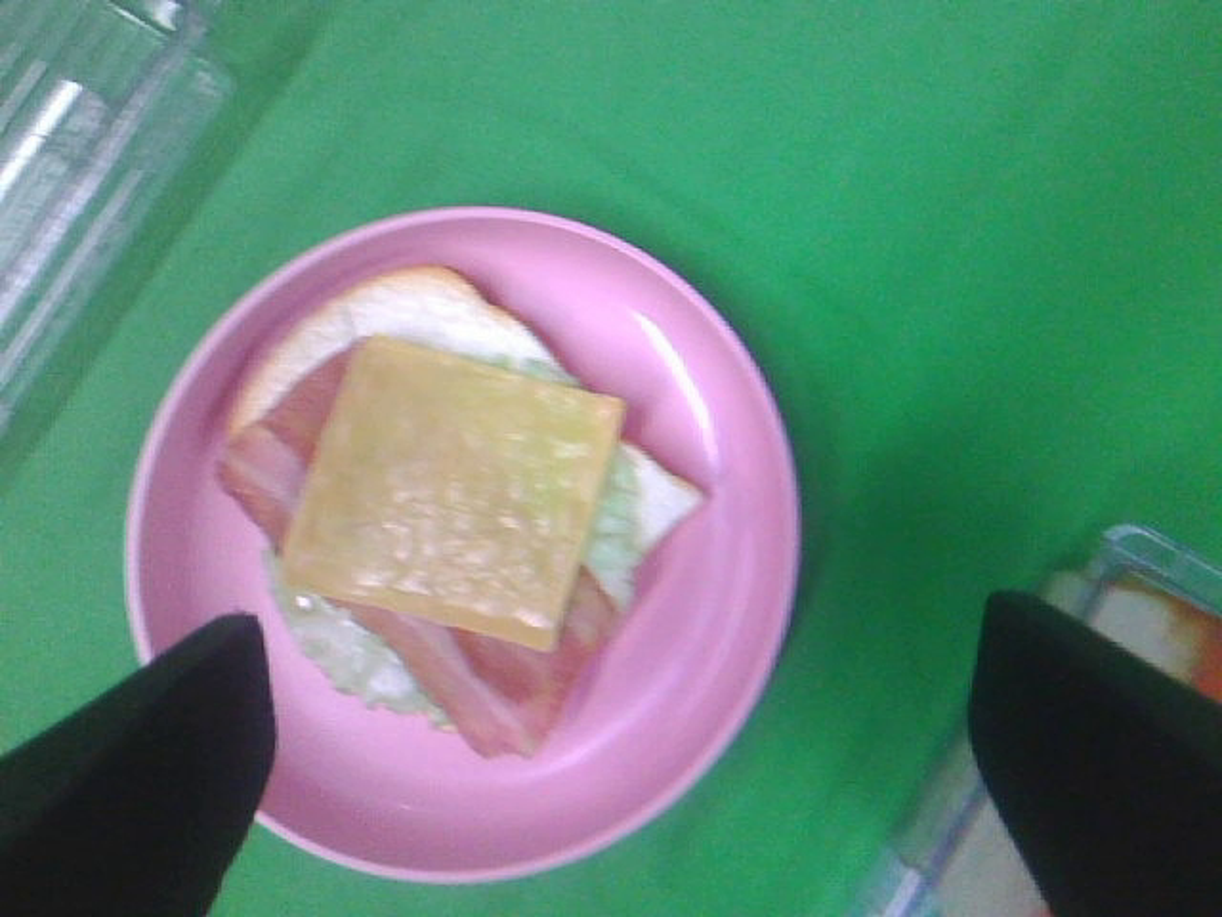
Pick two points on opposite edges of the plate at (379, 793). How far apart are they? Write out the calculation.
Real size ~ 20.5 cm
Opposite edges: (277, 274), (664, 807)
Size in the image = sqrt((664 - 277)**2 + (807 - 274)**2) = 659 px
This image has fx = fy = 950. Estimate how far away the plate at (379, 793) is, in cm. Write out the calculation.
Depth = focal length * real size / size in the image = 950 * 20.5 / 659 = 29.6 cm
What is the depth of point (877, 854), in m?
0.32
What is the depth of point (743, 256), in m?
0.33
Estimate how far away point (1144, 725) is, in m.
0.09
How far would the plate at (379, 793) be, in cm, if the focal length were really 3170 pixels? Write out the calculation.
Depth = focal length * real size / size in the image = 3170 * 20.5 / 659 = 98.6 cm
